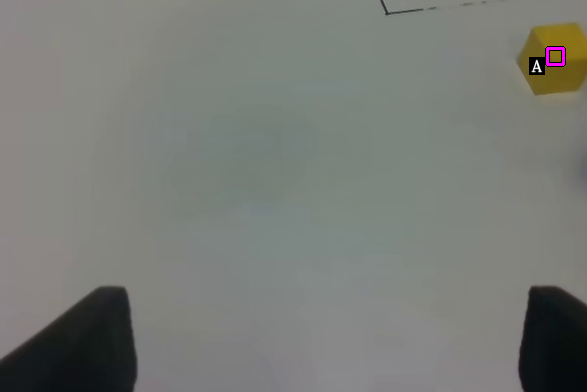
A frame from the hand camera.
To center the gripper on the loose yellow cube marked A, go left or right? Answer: Right
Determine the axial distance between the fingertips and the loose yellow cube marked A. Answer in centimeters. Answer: 35.0 centimeters
